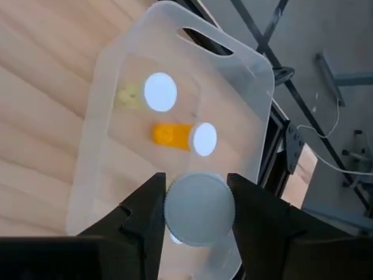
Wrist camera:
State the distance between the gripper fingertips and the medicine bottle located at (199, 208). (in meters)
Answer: 0.018 m
